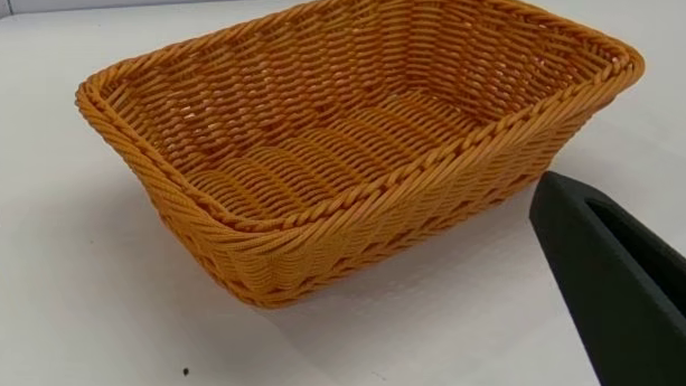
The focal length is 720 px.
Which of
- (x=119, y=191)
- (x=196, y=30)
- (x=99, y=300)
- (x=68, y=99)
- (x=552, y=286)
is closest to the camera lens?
(x=99, y=300)

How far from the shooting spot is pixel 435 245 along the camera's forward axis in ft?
1.459

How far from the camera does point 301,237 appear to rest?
1.036 feet

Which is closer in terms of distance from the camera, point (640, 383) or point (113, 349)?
point (640, 383)

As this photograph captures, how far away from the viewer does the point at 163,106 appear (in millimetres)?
447

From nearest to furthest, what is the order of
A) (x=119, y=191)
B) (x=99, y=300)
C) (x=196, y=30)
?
(x=99, y=300) → (x=119, y=191) → (x=196, y=30)

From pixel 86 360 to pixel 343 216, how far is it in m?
0.156

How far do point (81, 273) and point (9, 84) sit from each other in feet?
0.859

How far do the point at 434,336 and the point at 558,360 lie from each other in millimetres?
60

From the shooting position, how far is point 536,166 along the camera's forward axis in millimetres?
466

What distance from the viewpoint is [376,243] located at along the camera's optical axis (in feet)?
1.282

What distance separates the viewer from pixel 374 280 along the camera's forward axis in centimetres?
41.7

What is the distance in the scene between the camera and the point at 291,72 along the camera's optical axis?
50.3 centimetres

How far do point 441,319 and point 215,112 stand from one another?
19.8cm

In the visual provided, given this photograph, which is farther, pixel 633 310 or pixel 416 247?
pixel 416 247

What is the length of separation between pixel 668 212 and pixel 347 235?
235 millimetres

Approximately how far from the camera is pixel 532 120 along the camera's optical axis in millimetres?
389

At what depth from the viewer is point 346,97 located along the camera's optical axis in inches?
21.32

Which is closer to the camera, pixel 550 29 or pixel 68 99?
pixel 550 29

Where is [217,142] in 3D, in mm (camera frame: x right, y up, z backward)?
(-85, 34, -481)

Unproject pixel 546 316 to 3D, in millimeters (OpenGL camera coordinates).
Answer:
(105, -66, -404)

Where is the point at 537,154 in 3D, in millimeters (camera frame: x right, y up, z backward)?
(110, 21, -445)

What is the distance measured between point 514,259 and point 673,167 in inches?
6.03
